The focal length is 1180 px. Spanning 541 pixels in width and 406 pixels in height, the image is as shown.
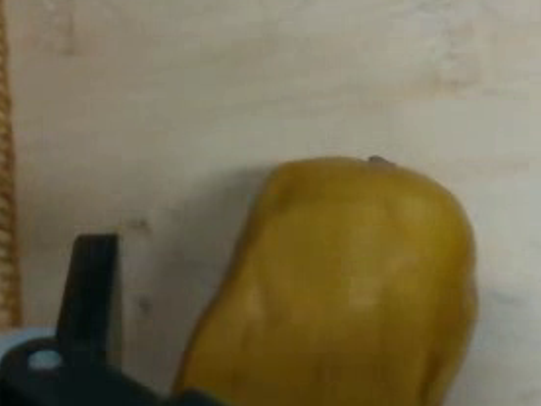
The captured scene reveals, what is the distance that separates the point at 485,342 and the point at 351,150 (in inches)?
2.19

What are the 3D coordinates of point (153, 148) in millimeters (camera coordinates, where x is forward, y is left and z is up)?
(299, 29, 14)

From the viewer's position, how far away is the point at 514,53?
0.30 metres

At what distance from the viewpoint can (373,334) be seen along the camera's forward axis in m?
0.22

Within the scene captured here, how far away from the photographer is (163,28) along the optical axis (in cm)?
30.3

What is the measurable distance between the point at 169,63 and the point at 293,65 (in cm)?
3.2

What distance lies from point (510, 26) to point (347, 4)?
0.133 feet

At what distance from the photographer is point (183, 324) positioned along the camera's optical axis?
29.1 cm

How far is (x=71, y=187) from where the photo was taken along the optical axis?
0.30 meters

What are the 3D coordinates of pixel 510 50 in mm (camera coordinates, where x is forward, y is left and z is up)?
(299, -60, 38)

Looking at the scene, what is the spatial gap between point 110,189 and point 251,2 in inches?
2.38

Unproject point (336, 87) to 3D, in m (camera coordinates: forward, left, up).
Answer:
(0.299, -0.017, 0.029)

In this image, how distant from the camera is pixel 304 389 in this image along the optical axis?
214 mm

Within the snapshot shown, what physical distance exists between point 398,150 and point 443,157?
11 mm

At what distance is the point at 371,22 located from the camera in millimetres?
302

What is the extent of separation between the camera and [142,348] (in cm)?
29.1

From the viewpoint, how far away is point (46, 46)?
0.997 ft

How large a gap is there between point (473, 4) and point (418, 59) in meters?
0.02
